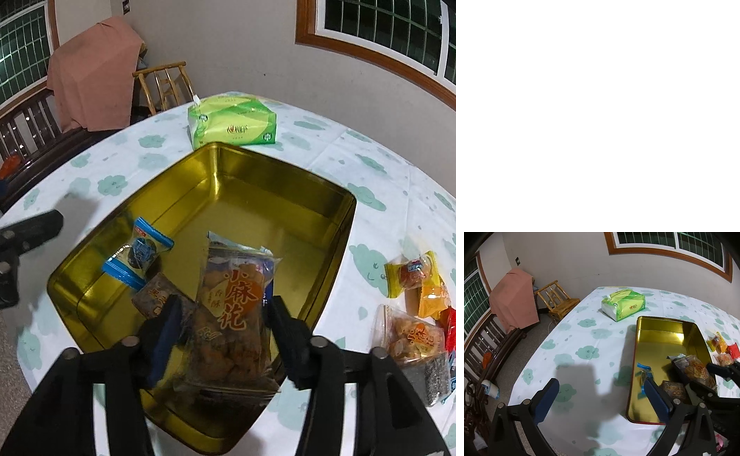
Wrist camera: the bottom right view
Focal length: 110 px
Input: I'd like the distance from the camera to the point at 681,312. Answer in a sentence.
Output: The point at 681,312 has a depth from the camera of 30.9cm.
Input: Estimate the camera's range to the green tissue pack seen at 623,303. Answer in a sentence.
Output: Seen from the camera, the green tissue pack seen at 623,303 lies at a depth of 30.8cm.
Input: For the brown packet seen at 672,389 and the blue-wrapped candy seen at 644,369, which is farther from the camera? Answer in a sentence.
Output: Ranking the brown packet seen at 672,389 and the blue-wrapped candy seen at 644,369 by depth, the farther comes out as the blue-wrapped candy.
Input: Not the pixel distance, the real one: how far is the gold tin tray seen at 659,330 from the blue-wrapped candy seen at 644,369? Answer in a sentence.
Output: distance from the gold tin tray seen at 659,330 to the blue-wrapped candy seen at 644,369 is roughly 14.1cm
